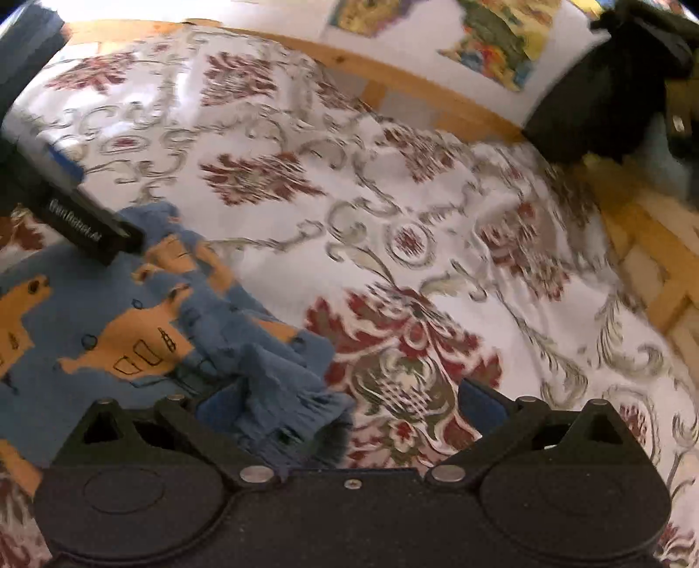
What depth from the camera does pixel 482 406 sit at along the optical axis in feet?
0.332

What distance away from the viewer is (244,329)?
153 mm

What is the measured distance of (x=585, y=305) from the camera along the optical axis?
0.291 metres

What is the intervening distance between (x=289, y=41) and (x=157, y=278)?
0.770m

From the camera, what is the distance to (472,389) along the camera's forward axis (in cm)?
11.1

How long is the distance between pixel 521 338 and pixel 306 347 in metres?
0.203

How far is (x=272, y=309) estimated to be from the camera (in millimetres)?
215

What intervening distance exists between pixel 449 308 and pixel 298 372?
0.605ft

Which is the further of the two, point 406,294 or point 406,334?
point 406,294

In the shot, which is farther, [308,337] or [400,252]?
[400,252]

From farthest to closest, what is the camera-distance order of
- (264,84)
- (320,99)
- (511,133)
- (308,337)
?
1. (511,133)
2. (320,99)
3. (264,84)
4. (308,337)

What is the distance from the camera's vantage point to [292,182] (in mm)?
372

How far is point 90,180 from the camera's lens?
0.248 metres

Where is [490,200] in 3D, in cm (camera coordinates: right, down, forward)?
(19.9, -14.6, 43.0)

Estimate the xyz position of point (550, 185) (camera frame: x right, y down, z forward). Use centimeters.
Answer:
(36.9, -21.7, 50.4)

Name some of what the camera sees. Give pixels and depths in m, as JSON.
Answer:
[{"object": "white bedspread", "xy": [393, 184], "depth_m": 0.474}, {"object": "pants", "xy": [109, 332], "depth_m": 0.127}]

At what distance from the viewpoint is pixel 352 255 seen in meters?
0.306

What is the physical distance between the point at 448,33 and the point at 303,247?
74.9 cm
